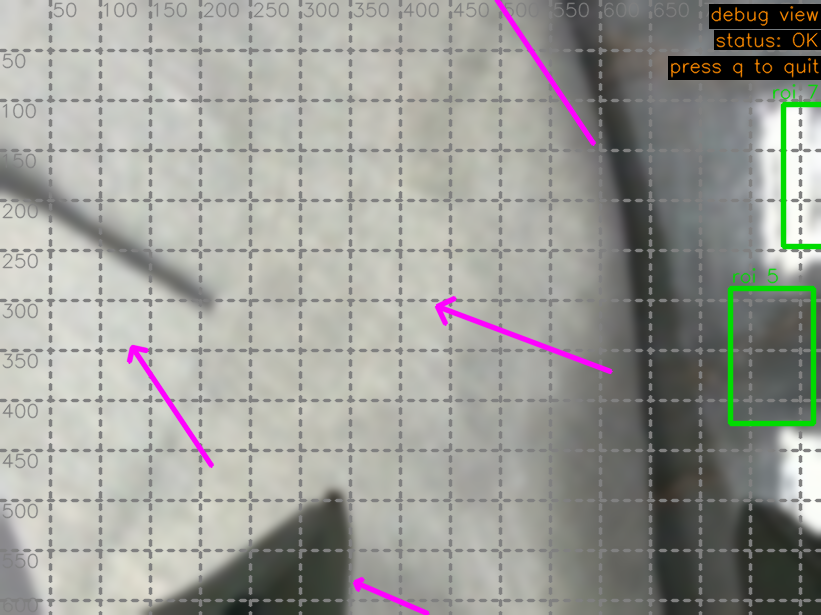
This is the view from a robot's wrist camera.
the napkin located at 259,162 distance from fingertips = 10.8 centimeters
